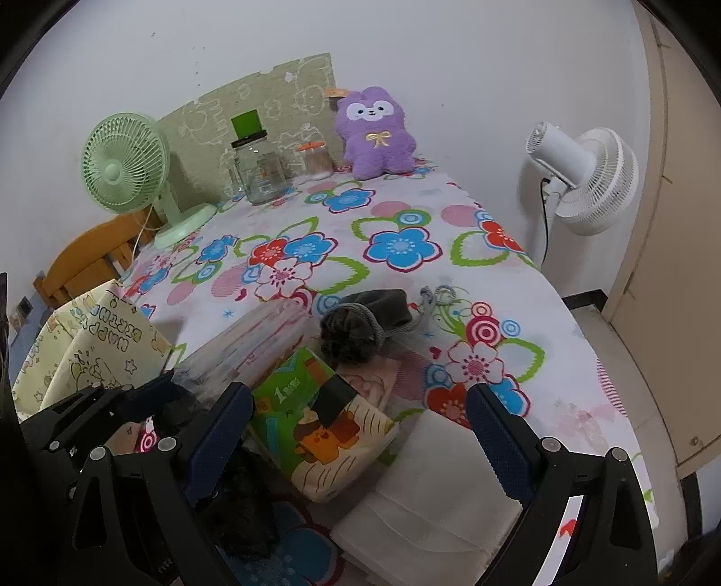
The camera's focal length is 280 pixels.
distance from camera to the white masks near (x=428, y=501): 10.1 cm
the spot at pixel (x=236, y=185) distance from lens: 59.4 cm
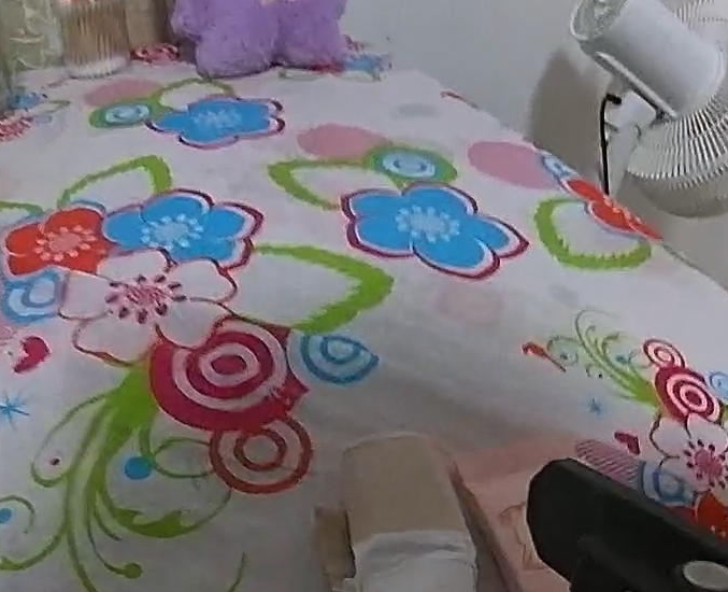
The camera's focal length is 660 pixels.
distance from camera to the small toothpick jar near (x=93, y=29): 47.1 cm
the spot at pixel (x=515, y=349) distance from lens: 23.3 cm
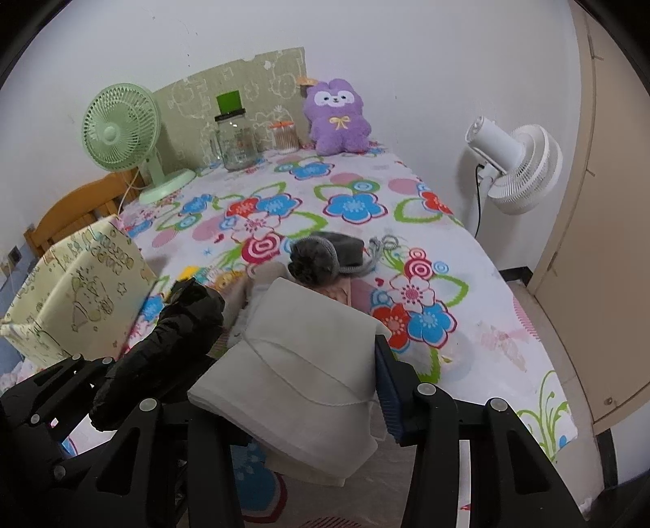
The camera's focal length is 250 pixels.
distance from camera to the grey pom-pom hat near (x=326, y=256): 18.6 cm
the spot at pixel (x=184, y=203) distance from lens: 42.6 cm
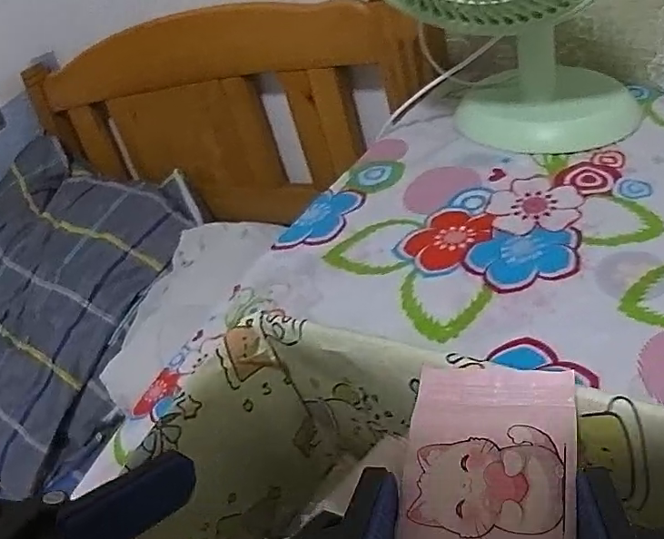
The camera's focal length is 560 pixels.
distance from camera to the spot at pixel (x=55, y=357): 76.5 cm
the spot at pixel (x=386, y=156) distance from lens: 49.3 cm
